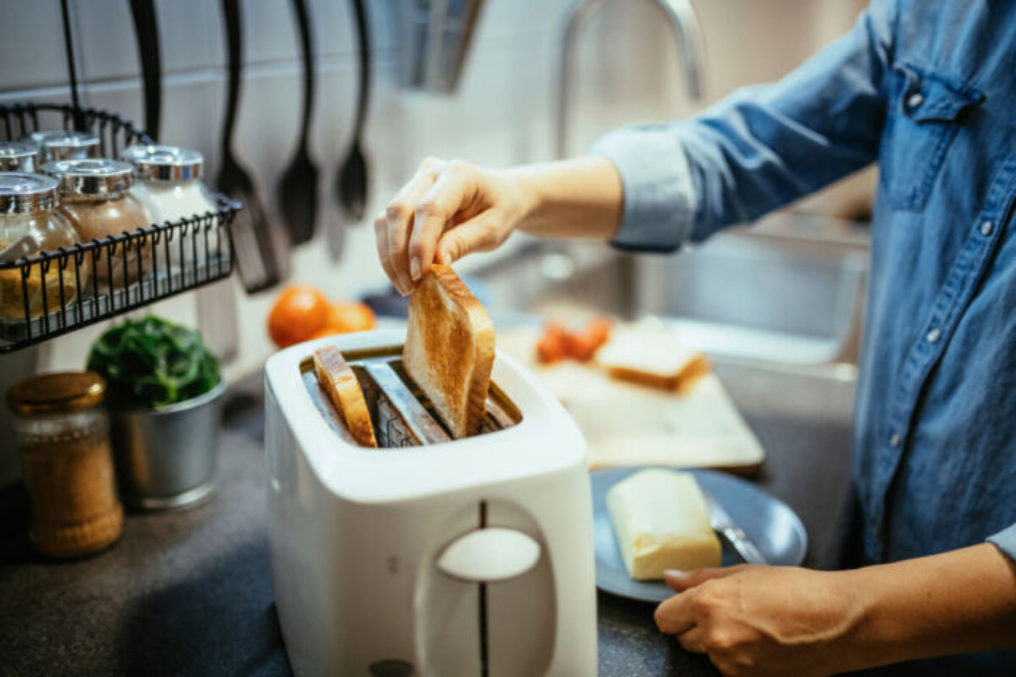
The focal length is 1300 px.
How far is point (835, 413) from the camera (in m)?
1.232
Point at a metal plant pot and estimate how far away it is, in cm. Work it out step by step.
Location: (168, 451)
Edge pixels: (123, 501), (225, 381)
Span in the image = √((225 − 123)² + (501 − 381)²) = 157 px
Physical span ≈ 11.8 cm
Distance from the camera = focal length × physical span ÷ span in the image = 1300 × 11.8 ÷ 157 = 97.7 cm
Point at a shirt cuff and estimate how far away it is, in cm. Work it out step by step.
Location: (651, 187)
Edge pixels: (640, 126), (663, 251)
Span in the image = √((663 − 640)² + (251 − 126)²) = 127 px
Physical span ≈ 10.4 cm
Distance from the camera = focal length × physical span ÷ span in the image = 1300 × 10.4 ÷ 127 = 106.5 cm
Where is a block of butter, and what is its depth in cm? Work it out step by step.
Location: (662, 524)
Edge pixels: (625, 479), (698, 568)
Span in the image = √((698 − 625)² + (568 − 479)²) = 115 px
Physical span ≈ 8.0 cm
Distance from the camera = focal length × physical span ÷ span in the image = 1300 × 8.0 ÷ 115 = 90.4 cm
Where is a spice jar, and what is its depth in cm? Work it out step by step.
Location: (66, 463)
Edge pixels: (51, 374), (82, 553)
Span in the image = √((82 − 51)² + (553 − 374)²) = 182 px
Physical span ≈ 12.6 cm
Distance from the camera = focal length × physical span ÷ span in the image = 1300 × 12.6 ÷ 182 = 90.0 cm
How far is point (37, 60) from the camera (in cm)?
95.2
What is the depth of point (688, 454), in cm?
112.4
